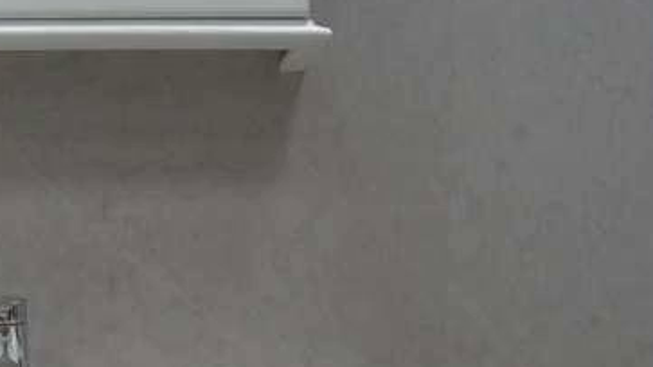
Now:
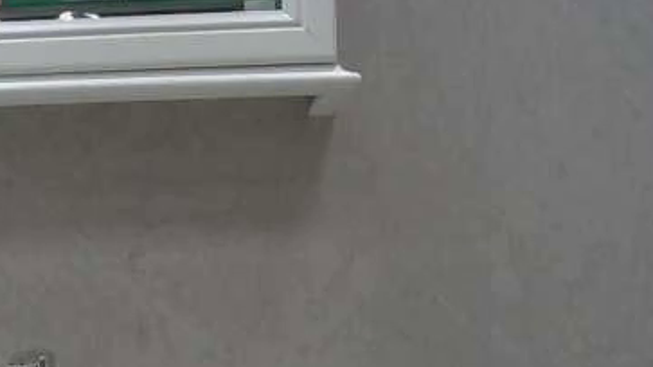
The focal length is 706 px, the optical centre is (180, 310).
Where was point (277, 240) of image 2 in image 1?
[246, 193]
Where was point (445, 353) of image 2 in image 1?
[404, 306]
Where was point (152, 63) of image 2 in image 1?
[127, 12]
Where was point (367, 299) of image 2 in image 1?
[332, 252]
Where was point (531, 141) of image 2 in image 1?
[492, 102]
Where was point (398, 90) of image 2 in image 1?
[367, 48]
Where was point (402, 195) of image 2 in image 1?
[367, 151]
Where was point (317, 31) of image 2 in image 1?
out of view
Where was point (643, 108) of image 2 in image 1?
[598, 74]
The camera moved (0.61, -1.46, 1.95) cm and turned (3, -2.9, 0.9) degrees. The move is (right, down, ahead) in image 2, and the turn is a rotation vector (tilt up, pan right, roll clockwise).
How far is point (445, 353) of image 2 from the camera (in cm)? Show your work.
Same point in image 1: (404, 306)
Lens distortion: small
With the camera's turn undone = (404, 306) rotated by (-3, 2.9, -0.9) degrees = (444, 339)
Parallax in y = 339 - 353 = -14 px
Pixels from centre = 339 - 310 = 29 px
Depth = (focal length * move down - pixels from centre * move ahead) / parallax = (706 * (-1.46) - 29 * 1.95) / (-14) = (-1030.76 - 56.55) / (-14) = -1087.31 / (-14) = 77.7 cm
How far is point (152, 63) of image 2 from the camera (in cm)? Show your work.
Same point in image 1: (127, 12)
Lens distortion: small
With the camera's turn undone = (127, 12) rotated by (-3, 2.9, -0.9) degrees = (159, 56)
Parallax in x = 159 - 152 = 7 px, too small to triangulate
Depth by eye: about 65.4 cm
